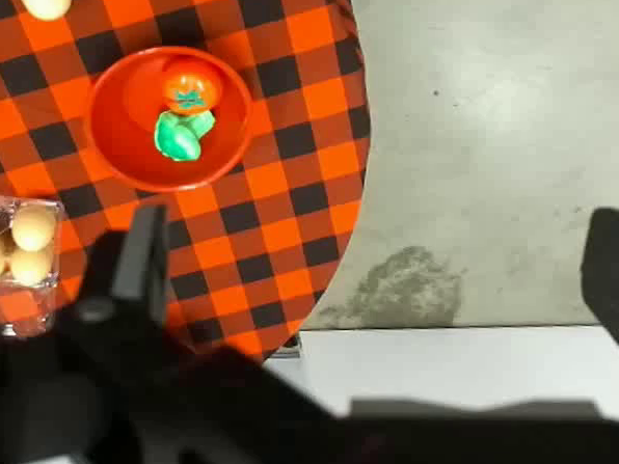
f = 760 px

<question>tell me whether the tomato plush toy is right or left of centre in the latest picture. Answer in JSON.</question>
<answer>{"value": "left"}</answer>
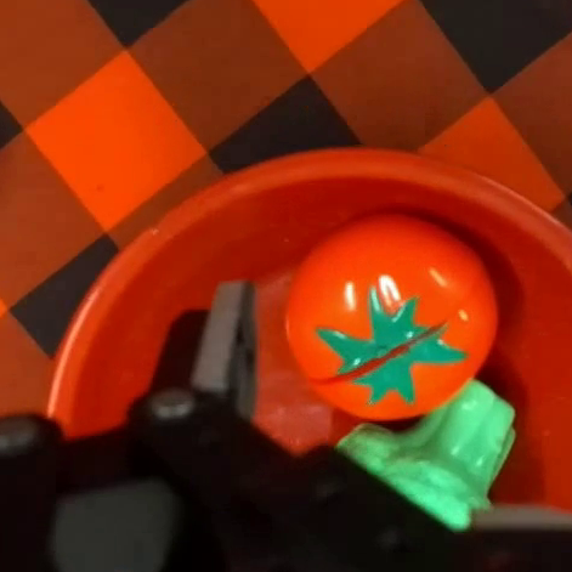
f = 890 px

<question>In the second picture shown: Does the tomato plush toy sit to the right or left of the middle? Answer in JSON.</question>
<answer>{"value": "right"}</answer>
